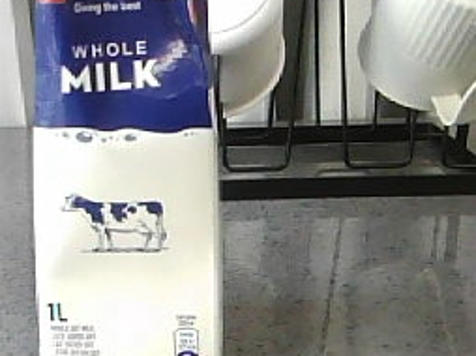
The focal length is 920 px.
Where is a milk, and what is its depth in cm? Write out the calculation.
Location: (132, 122)
Opposite edges: (35, 118), (213, 116)
Size in pixels = √((213 − 35)² + (118 − 116)²) = 178 px
Real size ≈ 6.4 cm
Distance from the camera = focal length × real size / size in pixels = 920 × 6.4 / 178 = 33.1 cm
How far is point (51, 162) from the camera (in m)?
0.336
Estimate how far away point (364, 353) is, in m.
0.397
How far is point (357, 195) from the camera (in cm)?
58.4
